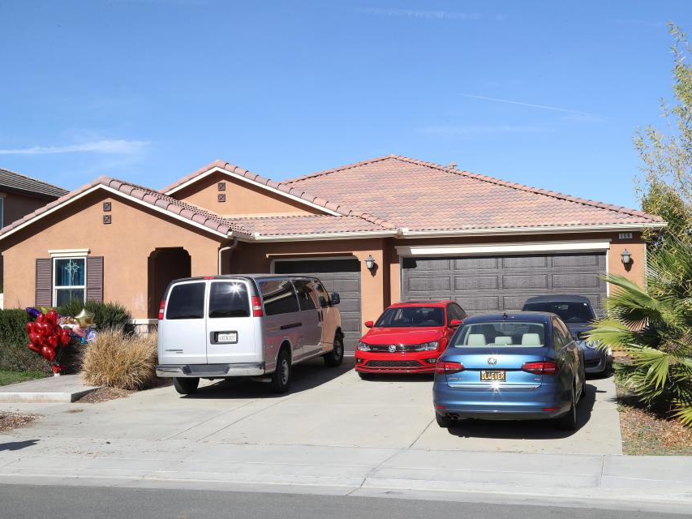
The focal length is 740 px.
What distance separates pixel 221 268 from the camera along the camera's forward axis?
17.3 meters

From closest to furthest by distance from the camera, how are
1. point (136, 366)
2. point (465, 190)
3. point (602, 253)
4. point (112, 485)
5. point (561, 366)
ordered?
point (112, 485) < point (561, 366) < point (136, 366) < point (602, 253) < point (465, 190)

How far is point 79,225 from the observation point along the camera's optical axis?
18.2 meters

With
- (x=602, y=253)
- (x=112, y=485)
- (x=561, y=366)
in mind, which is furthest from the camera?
(x=602, y=253)

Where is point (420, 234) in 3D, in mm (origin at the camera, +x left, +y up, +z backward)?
(-1840, 610, -18157)

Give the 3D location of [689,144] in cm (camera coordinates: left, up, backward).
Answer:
(-445, 149, -949)

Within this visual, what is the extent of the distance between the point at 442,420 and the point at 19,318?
1115cm

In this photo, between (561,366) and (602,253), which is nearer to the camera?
(561,366)

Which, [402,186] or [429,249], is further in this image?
[402,186]

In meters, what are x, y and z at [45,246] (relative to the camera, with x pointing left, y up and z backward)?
(7.44, 0.31, -18.39)

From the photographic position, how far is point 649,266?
413 inches

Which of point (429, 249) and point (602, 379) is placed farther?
point (429, 249)

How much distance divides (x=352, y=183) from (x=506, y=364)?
1566cm

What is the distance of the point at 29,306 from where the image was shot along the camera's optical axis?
59.0ft

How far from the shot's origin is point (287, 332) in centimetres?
1335

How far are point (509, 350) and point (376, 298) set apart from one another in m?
9.08

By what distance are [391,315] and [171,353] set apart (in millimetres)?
4665

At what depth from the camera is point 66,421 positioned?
11.3 m

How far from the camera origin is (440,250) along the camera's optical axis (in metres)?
18.4

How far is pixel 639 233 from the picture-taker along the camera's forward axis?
1691 centimetres

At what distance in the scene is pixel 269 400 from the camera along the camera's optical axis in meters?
12.7

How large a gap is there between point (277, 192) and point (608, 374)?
10031 millimetres

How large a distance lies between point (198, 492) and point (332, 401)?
5.16 m
